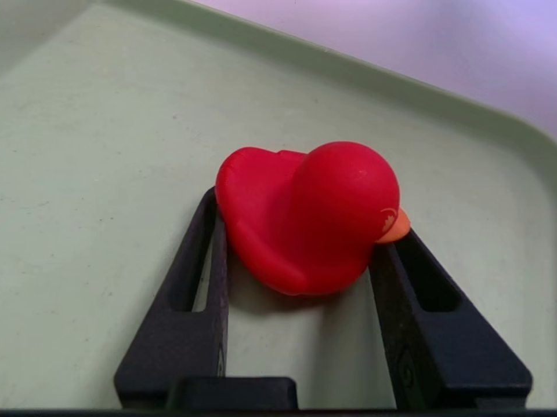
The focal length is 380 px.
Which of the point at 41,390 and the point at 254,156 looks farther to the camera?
the point at 254,156

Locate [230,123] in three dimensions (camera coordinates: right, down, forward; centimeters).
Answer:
(-1.9, -3.4, 14.7)

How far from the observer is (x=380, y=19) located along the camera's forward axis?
204mm

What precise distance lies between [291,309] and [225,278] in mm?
22

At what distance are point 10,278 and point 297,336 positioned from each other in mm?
84

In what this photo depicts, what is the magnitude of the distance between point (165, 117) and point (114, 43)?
5.1cm

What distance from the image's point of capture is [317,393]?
0.100 m

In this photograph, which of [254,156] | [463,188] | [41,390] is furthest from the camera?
[463,188]

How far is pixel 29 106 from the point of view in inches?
5.42

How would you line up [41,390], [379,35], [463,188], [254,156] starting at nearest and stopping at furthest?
1. [41,390]
2. [254,156]
3. [463,188]
4. [379,35]

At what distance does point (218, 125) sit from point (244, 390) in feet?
0.337

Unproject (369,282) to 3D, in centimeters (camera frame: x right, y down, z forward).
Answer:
(2.8, 2.3, 11.8)

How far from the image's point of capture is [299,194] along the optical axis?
0.329ft

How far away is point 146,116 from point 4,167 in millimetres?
51

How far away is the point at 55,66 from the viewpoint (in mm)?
150

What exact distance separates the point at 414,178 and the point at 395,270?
0.187 ft

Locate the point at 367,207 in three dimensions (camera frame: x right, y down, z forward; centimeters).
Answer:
(2.3, 0.0, 9.8)

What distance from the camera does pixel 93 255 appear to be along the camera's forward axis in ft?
0.363

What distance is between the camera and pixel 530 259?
0.433ft

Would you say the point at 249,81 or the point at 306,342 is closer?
the point at 306,342

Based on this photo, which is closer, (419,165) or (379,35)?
(419,165)

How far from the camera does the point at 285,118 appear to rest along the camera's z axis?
152mm

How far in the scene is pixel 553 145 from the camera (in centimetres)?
14.8
